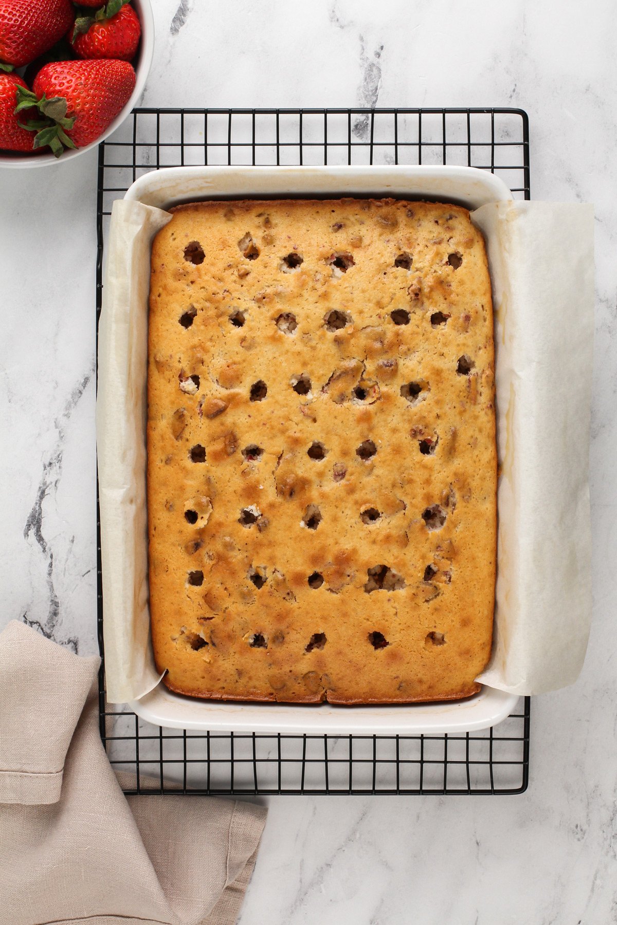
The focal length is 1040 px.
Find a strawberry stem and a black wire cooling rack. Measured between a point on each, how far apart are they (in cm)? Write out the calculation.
Strawberry stem: at (49, 120), depth ≈ 58.4 cm
Black wire cooling rack: at (313, 752), depth ≈ 66.1 cm
Gap in the image plane ≈ 40.6 cm
Depth gap = 66.1 - 58.4 = 7.7 cm
Distance = √(gap in the image plane² + depth gap²) = √(40.6² + 7.7²) = 41.3 cm
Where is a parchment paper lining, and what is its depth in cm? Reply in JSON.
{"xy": [525, 444], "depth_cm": 57.1}
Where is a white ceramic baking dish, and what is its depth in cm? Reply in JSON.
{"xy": [324, 184], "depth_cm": 57.8}
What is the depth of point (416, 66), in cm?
65.1
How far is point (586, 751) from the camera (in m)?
0.668
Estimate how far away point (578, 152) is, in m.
0.656
